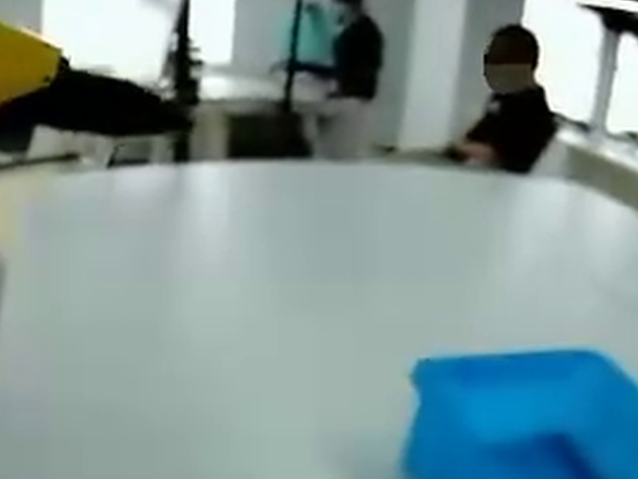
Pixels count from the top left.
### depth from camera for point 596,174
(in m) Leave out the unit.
2.954

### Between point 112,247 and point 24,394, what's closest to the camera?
point 24,394

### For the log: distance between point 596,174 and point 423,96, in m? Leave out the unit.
1.759

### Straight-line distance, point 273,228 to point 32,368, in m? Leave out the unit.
0.297

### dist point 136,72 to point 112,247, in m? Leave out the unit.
0.550

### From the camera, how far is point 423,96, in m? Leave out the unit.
4.257

